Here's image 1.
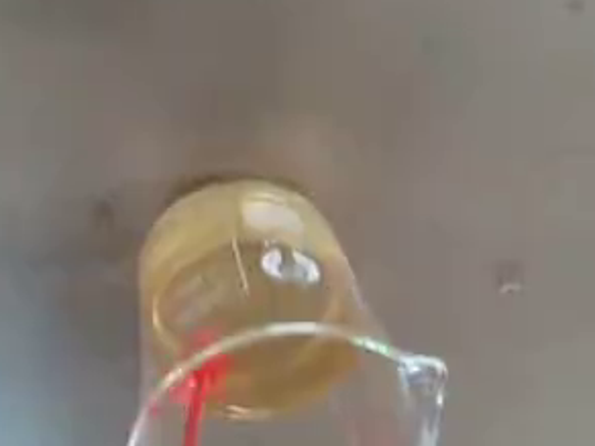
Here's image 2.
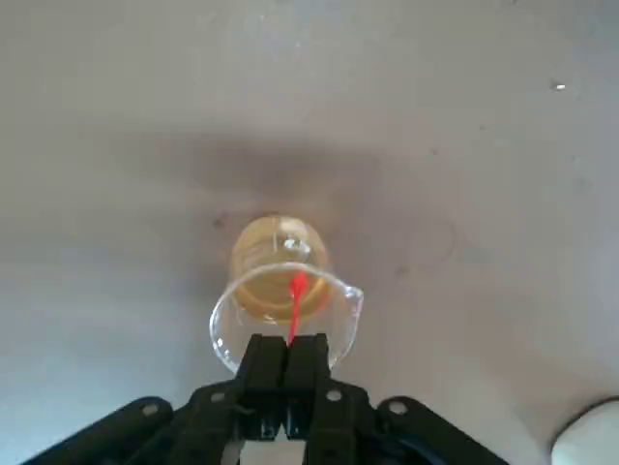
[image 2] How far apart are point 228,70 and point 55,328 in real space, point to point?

Estimated: 9.3 inches.

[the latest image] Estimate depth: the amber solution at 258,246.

That's 8.9 inches.

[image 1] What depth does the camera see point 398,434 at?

Maybe 8.5 inches.

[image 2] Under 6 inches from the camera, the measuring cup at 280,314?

no

